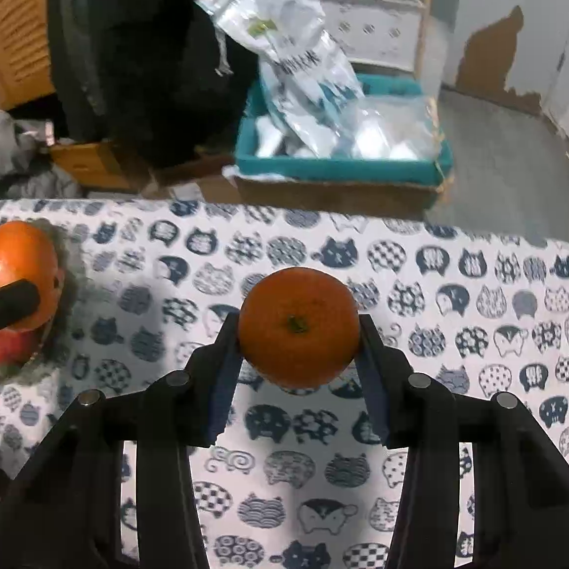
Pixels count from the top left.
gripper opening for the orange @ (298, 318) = 4.0 cm
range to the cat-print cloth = 20.7 cm
